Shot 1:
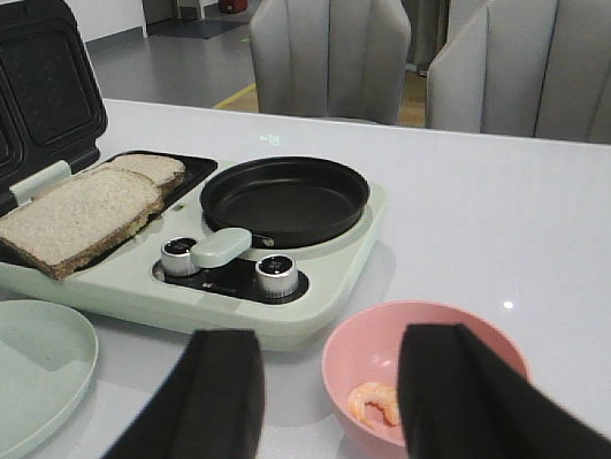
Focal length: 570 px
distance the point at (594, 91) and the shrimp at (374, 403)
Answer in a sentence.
The vector from the point at (594, 91) to the shrimp at (374, 403) has a length of 103.7 cm.
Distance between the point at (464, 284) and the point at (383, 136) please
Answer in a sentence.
The 3D distance between the point at (464, 284) and the point at (383, 136) comes to 39.8 cm.
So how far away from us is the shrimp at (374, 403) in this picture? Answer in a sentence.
The shrimp at (374, 403) appears at a camera distance of 39.7 cm.
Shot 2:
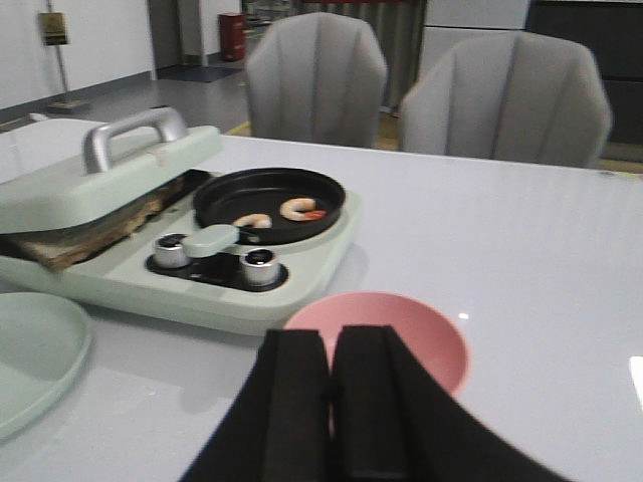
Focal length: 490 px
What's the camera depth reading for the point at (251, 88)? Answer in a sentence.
The distance between the camera and the point at (251, 88) comes out to 170.9 cm.
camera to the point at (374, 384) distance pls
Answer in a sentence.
The distance from the camera to the point at (374, 384) is 9.2 cm.
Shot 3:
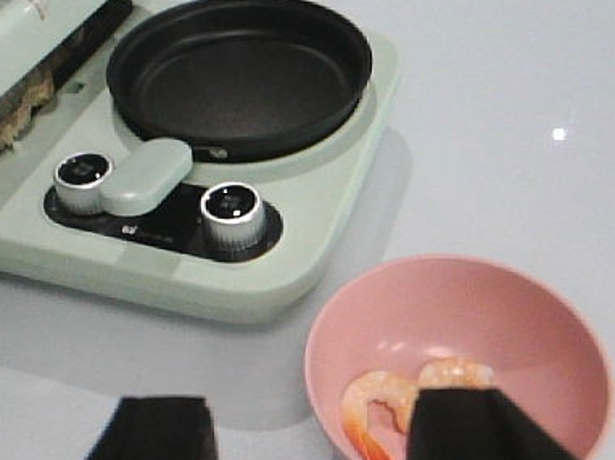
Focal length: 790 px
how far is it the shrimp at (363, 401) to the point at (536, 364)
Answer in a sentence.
The 3D distance between the shrimp at (363, 401) and the point at (536, 364) comes to 8.5 cm.
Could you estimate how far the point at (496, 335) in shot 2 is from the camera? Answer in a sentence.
The camera sees the point at (496, 335) in shot 2 at a depth of 44.9 cm.
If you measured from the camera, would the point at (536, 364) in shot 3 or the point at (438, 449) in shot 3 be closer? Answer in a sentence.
Depth-wise, of the point at (536, 364) in shot 3 and the point at (438, 449) in shot 3, the nearer is the point at (438, 449) in shot 3.
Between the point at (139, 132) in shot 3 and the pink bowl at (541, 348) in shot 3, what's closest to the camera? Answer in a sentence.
Between the pink bowl at (541, 348) in shot 3 and the point at (139, 132) in shot 3, the nearer to the camera turns out to be the pink bowl at (541, 348) in shot 3.
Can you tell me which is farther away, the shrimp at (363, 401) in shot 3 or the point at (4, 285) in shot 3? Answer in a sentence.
In terms of distance to the camera, between the shrimp at (363, 401) in shot 3 and the point at (4, 285) in shot 3 the larger belongs to the point at (4, 285) in shot 3.
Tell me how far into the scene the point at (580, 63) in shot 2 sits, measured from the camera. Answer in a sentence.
The camera depth at the point at (580, 63) in shot 2 is 114.6 cm.
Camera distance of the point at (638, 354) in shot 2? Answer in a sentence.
The depth of the point at (638, 354) in shot 2 is 42.8 cm.
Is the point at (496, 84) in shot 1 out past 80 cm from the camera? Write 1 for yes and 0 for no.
1
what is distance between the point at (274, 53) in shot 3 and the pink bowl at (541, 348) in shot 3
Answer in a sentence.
Going straight from the point at (274, 53) in shot 3 to the pink bowl at (541, 348) in shot 3 covers 27.0 cm.
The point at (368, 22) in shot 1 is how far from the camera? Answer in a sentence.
Looking through the camera, the point at (368, 22) in shot 1 is about 169.9 cm away.
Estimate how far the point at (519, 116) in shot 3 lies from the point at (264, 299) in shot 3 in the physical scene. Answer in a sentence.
The Euclidean distance from the point at (264, 299) in shot 3 to the point at (519, 116) in shot 3 measures 27.7 cm.
